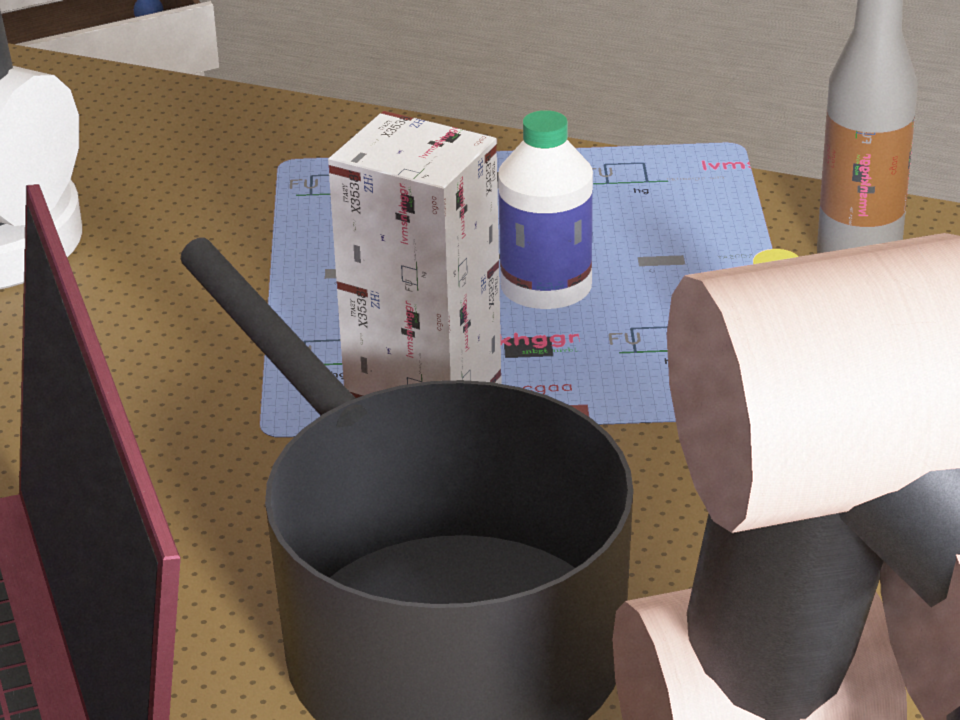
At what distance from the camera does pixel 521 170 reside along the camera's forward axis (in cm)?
155.4

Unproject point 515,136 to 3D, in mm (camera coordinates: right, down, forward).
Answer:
(28, -175, 1801)

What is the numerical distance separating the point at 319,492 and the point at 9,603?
19.2cm

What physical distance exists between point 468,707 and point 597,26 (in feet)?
8.115

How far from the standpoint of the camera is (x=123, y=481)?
1.106 meters

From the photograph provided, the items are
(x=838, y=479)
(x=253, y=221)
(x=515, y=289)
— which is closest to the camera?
(x=838, y=479)

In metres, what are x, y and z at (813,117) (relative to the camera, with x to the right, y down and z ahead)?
(0.481, -0.350, 3.326)

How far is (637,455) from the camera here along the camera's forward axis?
57.53 inches

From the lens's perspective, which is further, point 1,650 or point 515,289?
point 515,289

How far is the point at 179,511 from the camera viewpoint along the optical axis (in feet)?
4.675

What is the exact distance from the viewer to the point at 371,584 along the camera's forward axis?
1358 millimetres

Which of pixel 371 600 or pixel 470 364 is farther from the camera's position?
pixel 470 364

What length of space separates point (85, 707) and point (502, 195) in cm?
49.2

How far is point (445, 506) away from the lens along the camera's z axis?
4.531ft

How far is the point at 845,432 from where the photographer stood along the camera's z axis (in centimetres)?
85.1

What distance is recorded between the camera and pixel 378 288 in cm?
140.7

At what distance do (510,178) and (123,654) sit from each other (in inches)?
21.07
